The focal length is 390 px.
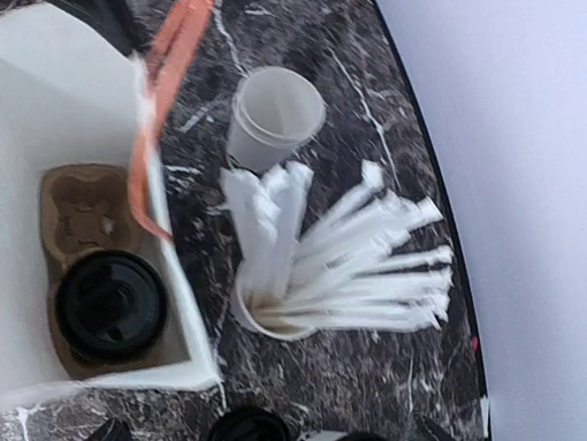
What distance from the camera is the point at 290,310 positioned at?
33.6cm

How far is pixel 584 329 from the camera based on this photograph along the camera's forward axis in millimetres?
384

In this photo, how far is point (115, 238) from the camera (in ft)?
1.292

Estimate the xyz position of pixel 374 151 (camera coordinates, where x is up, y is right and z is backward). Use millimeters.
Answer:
(102, 119, -567)

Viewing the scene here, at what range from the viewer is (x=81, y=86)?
0.249 metres

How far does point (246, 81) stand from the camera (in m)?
0.374

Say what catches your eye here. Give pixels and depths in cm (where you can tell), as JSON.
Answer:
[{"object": "bag", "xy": [177, 310]}, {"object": "empty white cup", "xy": [273, 114], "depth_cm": 43.0}, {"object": "cardboard carrier", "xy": [83, 213], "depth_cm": 38.2}]

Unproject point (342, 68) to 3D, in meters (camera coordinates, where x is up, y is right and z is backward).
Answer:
(0.246, 0.081, -0.606)

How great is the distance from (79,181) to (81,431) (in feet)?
0.852

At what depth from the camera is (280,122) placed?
1.431ft

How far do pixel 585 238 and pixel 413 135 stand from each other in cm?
31.4

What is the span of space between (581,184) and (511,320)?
0.215 metres

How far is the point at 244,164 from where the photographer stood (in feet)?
1.452

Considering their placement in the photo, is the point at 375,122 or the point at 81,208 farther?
the point at 375,122

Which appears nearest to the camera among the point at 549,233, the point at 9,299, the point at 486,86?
the point at 9,299

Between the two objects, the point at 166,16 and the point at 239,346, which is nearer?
the point at 239,346

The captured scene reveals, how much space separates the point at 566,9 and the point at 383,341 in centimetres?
49.0

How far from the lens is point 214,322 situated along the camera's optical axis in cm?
41.1
